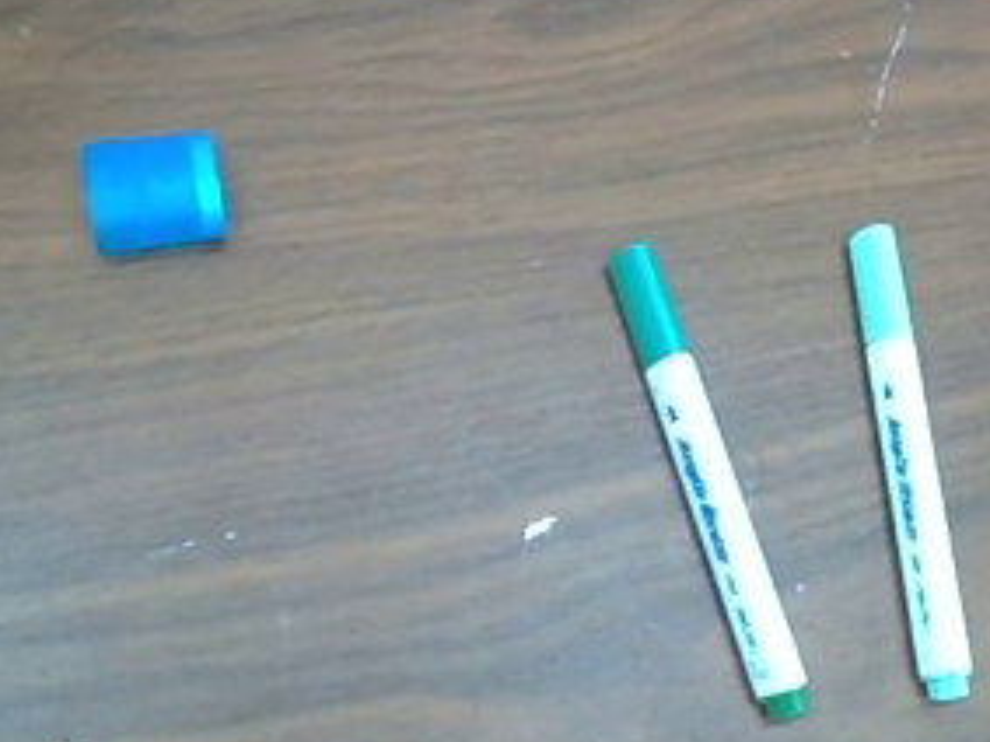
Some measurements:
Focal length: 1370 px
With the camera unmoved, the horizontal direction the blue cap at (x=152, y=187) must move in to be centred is right.
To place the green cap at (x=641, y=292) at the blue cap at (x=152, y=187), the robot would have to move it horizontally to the left in the image.
